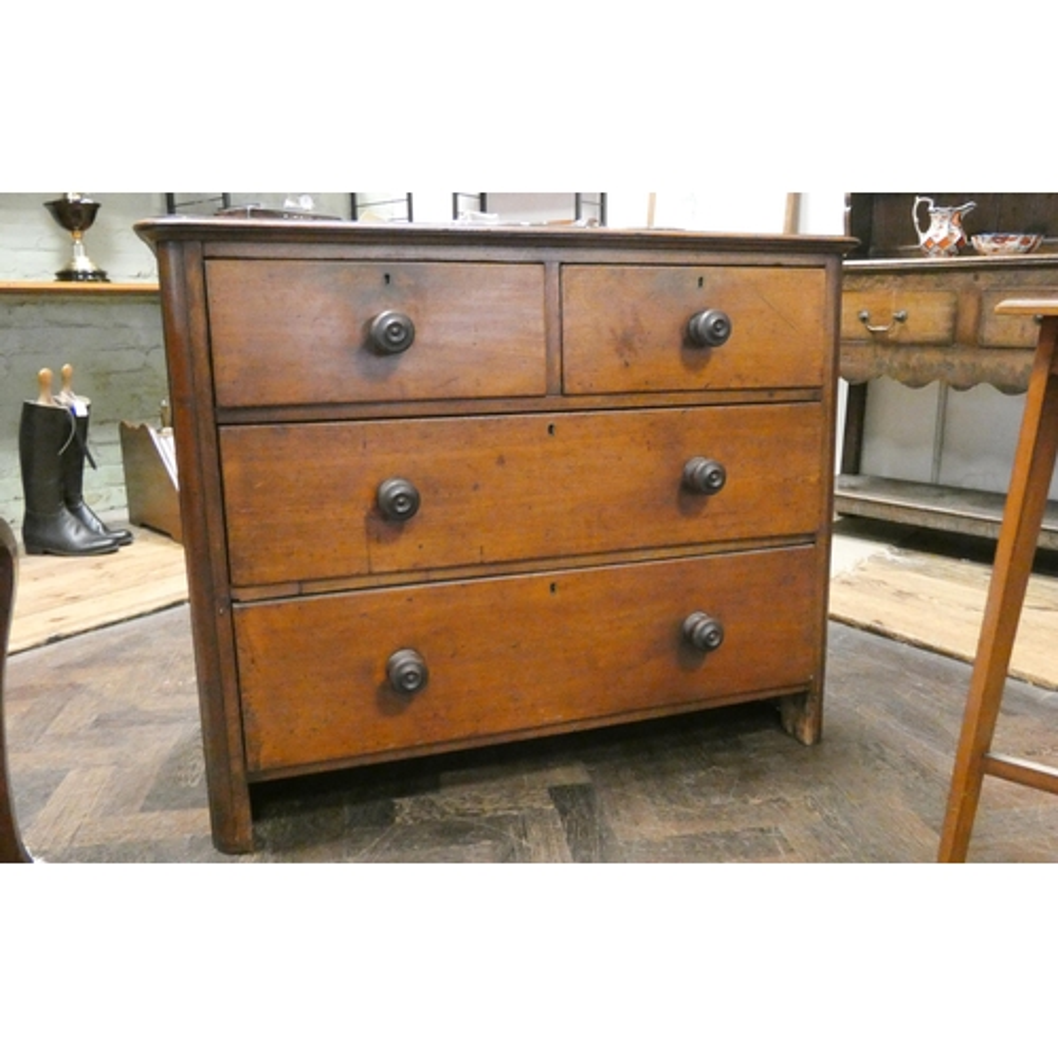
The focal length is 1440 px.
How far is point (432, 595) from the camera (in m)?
2.24
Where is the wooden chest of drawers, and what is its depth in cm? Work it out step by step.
Position in the image: (494, 485)
Edge pixels: (183, 517), (830, 447)
Apparent span = sqrt((830 - 183)**2 + (517 - 447)**2) = 651 px
True span ~ 100.7 cm
Distance from the camera = focal length * true span / apparent span = 1440 * 100.7 / 651 = 222.7 cm
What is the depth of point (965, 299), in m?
3.45
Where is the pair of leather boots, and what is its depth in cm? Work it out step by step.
Position in the image: (60, 485)
Edge pixels: (43, 405), (75, 555)
Apparent span = sqrt((75 - 43)**2 + (555 - 405)**2) = 153 px
True span ~ 42.2 cm
Distance from the camera = focal length * true span / apparent span = 1440 * 42.2 / 153 = 397.2 cm
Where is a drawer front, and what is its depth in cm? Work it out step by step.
Position in the image: (513, 489)
Edge pixels: (229, 506), (822, 460)
Apparent span = sqrt((822 - 229)**2 + (506 - 460)**2) = 595 px
True span ~ 92.3 cm
Distance from the camera = focal length * true span / apparent span = 1440 * 92.3 / 595 = 223.4 cm
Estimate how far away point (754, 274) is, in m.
2.32
